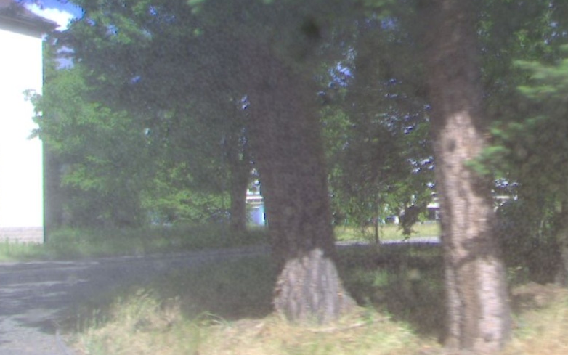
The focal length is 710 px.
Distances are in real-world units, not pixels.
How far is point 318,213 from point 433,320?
1491 millimetres

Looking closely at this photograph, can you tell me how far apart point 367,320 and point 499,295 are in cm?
177

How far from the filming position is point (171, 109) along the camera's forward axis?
25.8 ft

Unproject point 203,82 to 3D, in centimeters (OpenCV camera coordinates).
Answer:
(-81, -94, 766)

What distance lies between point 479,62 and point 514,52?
6.31m

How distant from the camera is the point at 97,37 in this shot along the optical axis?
7.99 meters

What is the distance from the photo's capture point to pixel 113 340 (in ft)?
26.0

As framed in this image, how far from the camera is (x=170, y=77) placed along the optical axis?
7.90 metres

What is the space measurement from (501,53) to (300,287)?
672 cm

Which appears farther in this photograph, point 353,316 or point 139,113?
point 139,113

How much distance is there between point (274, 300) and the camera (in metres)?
8.41

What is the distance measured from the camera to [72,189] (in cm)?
5416

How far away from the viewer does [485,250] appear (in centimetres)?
545

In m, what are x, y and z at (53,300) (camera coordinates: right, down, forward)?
(-4.50, 2.36, 14.95)

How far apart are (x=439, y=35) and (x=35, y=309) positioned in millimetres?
10472

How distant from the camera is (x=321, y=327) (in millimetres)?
6352

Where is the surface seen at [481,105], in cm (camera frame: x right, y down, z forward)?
(157, -55, 553)

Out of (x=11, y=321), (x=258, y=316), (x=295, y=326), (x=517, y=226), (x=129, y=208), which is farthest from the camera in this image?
(x=129, y=208)

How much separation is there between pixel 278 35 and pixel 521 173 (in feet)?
6.89

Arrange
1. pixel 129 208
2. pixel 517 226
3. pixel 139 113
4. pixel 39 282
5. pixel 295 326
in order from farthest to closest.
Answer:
pixel 129 208 → pixel 39 282 → pixel 517 226 → pixel 139 113 → pixel 295 326

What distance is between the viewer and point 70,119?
30913mm

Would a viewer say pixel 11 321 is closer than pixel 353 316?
No

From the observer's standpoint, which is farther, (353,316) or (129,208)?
(129,208)
